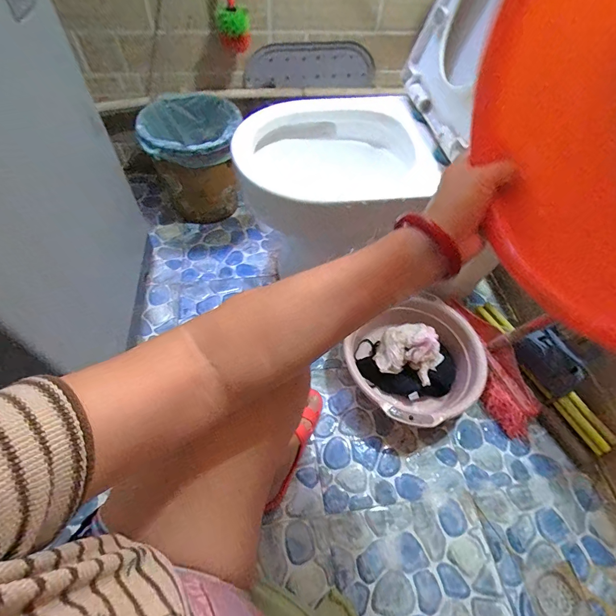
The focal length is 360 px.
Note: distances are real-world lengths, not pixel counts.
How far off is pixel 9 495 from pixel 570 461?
0.950 m

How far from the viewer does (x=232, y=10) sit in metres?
0.867

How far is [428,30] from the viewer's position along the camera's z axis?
0.704 meters

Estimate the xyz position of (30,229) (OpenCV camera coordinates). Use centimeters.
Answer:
(-33.3, -9.4, 42.8)

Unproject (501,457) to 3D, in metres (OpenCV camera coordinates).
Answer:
(0.413, 0.318, 0.759)

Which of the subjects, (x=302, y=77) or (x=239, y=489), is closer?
(x=239, y=489)

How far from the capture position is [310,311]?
29.6 cm

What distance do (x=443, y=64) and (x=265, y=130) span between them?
1.204ft

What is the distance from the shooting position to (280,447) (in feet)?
1.342

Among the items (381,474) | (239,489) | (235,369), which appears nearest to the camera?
(235,369)

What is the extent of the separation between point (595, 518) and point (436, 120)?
858 millimetres

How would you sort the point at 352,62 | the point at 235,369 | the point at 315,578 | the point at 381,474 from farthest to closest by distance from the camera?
the point at 352,62 → the point at 381,474 → the point at 315,578 → the point at 235,369

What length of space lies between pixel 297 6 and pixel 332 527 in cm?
123.9

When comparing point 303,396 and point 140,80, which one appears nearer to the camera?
point 303,396

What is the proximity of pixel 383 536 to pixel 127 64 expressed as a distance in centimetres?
113.3

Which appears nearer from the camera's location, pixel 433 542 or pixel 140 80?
pixel 433 542

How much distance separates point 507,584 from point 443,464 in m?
0.211

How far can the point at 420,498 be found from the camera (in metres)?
0.706

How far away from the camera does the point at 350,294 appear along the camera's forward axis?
0.302 meters

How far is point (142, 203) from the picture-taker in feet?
3.586

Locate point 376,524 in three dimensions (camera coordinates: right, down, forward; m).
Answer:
(0.130, 0.409, 0.674)

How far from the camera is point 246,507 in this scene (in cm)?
39.6

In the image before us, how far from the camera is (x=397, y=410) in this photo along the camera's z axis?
0.691 meters
